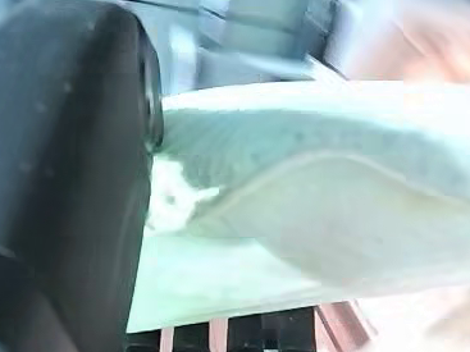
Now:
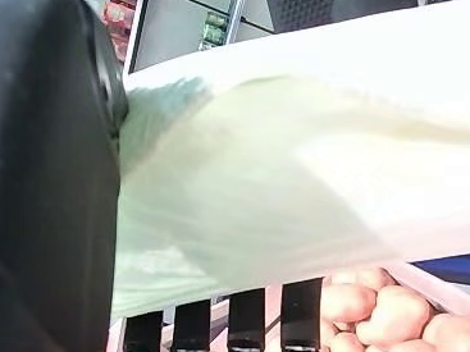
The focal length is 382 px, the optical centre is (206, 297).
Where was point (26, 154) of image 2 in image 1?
on the gripper
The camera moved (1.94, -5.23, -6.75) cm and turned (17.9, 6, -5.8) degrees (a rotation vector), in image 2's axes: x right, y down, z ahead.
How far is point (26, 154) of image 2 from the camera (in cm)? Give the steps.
Same point in image 1: it moves with the camera, so can't triangulate
Depth: about 5.5 cm
